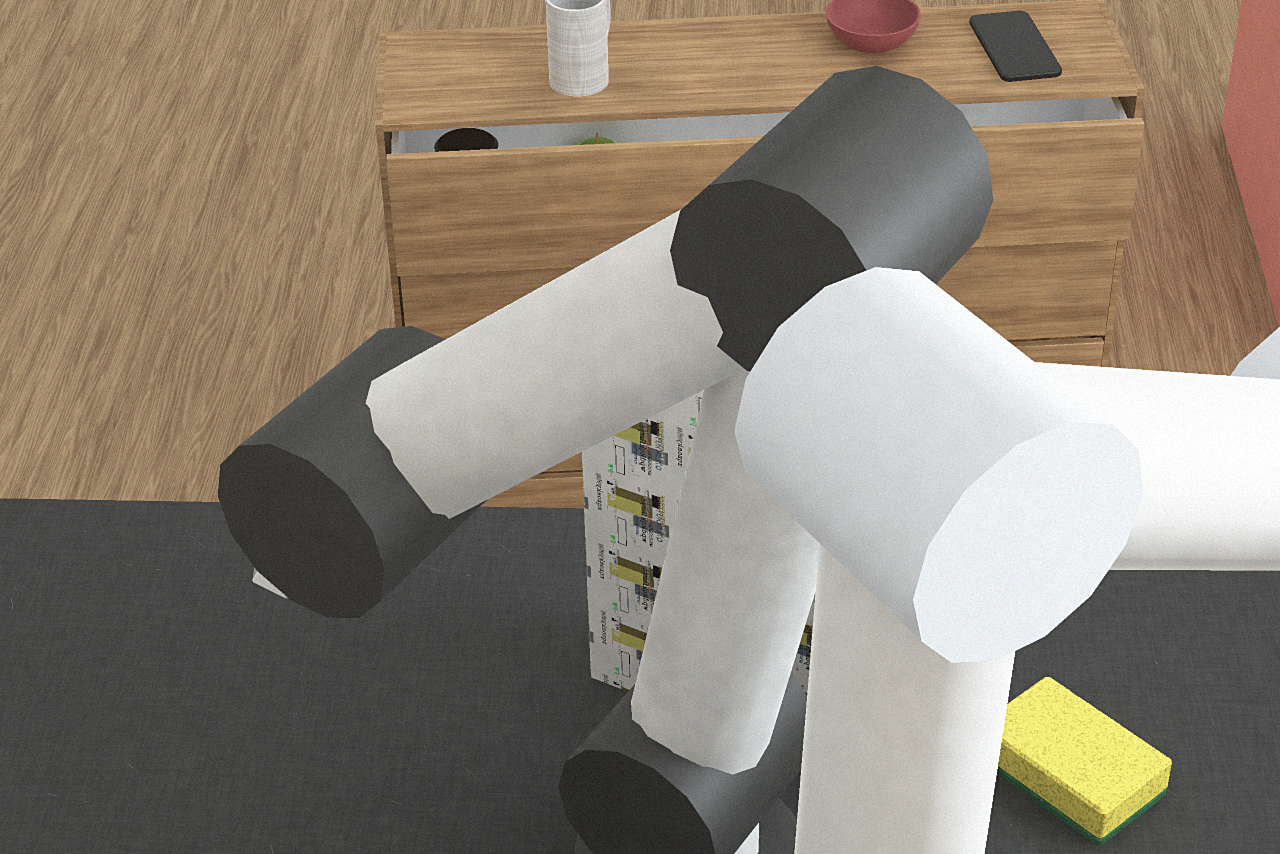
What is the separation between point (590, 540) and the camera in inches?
59.47

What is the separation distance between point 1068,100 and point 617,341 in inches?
73.14

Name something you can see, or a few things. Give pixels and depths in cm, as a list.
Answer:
- sponge (1079,761): 147.9 cm

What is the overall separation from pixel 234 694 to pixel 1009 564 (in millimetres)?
832

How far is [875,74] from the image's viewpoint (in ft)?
3.602

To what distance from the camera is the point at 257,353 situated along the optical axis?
3440 mm

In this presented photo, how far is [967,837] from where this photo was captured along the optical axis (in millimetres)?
994

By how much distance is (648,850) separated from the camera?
1347 millimetres

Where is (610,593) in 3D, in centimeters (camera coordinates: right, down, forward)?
(-1.9, 10.8, 153.0)

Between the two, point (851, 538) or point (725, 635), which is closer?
point (851, 538)

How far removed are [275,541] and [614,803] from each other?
0.271 metres

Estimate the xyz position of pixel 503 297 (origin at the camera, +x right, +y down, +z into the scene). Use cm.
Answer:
(-16.1, -15.3, 276.6)

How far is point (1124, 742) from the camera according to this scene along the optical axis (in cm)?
149.1

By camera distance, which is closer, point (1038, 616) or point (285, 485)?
point (1038, 616)

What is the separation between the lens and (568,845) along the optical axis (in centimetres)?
147.3

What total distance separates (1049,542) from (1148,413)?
8.5cm

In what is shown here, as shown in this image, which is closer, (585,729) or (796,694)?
(796,694)

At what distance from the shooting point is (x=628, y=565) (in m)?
1.506
